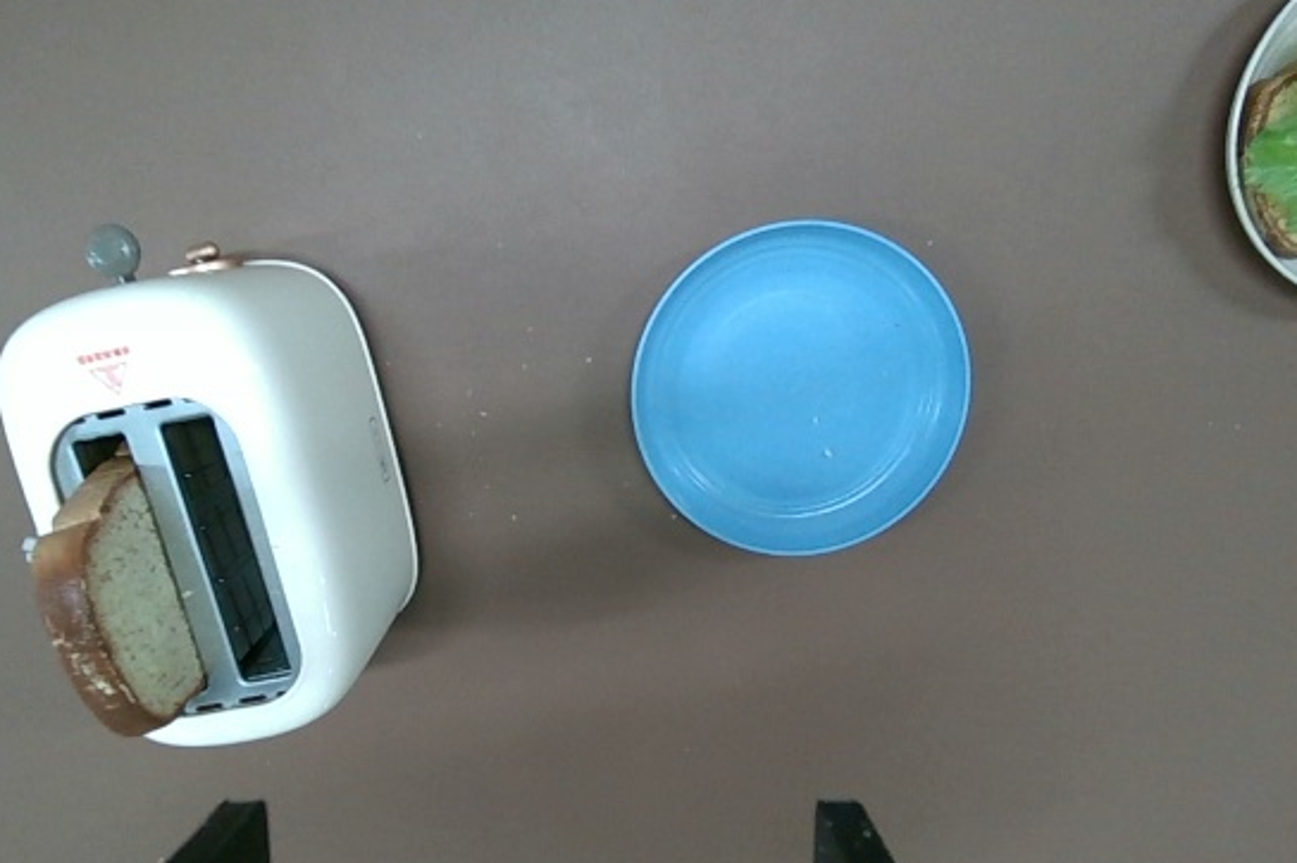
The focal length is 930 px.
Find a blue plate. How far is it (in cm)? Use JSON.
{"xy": [802, 387], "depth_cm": 55.4}
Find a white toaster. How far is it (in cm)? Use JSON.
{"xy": [320, 401], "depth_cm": 45.0}
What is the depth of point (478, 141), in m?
0.527
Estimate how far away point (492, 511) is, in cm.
58.2
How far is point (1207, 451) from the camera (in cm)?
56.9
